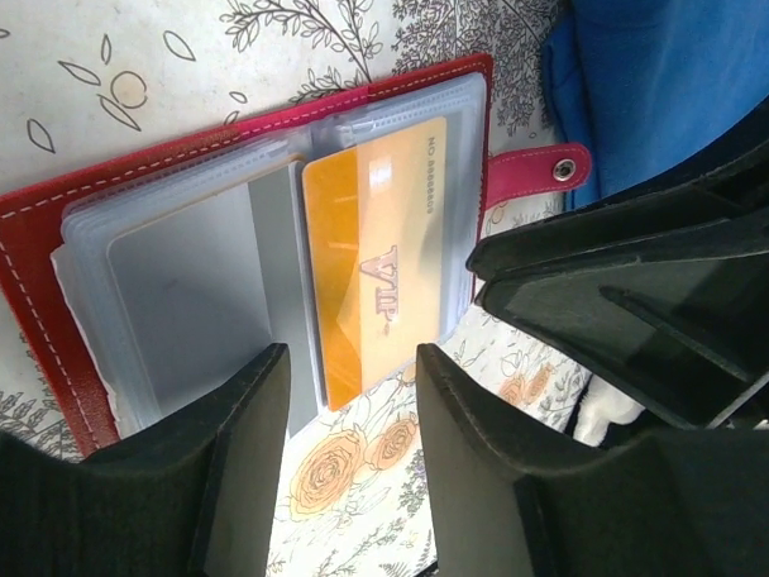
the blue cloth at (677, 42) depth along approach from fingertips - 134 millimetres
forward gap from the fingertips along the tool axis to the tan-yellow credit card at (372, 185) - 35 millimetres
